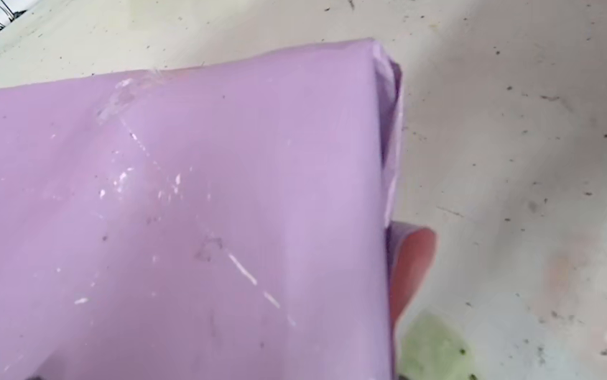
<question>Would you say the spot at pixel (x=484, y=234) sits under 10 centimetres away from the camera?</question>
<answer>No</answer>
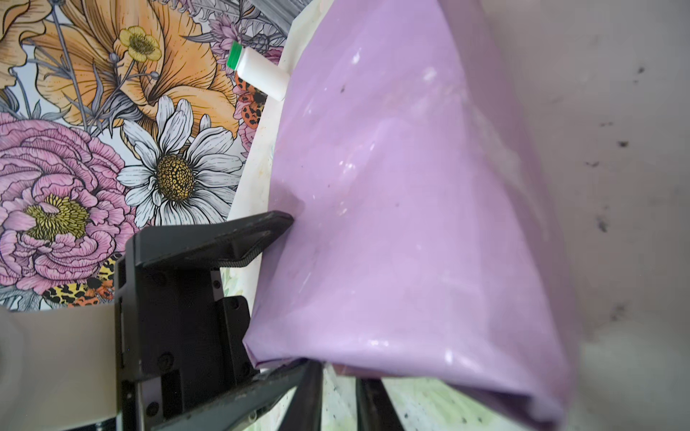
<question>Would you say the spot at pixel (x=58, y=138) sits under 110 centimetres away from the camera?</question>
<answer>Yes</answer>
